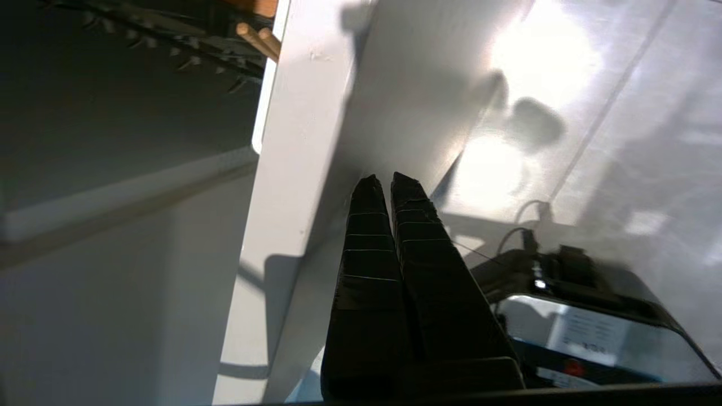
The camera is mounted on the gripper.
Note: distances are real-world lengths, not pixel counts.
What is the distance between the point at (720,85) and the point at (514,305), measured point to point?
48 cm
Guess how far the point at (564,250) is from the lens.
76 cm
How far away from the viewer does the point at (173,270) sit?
30 cm
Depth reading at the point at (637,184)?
67 cm
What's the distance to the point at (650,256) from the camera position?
70 cm
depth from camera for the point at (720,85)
58 cm
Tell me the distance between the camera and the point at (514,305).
63 cm
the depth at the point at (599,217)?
71 cm
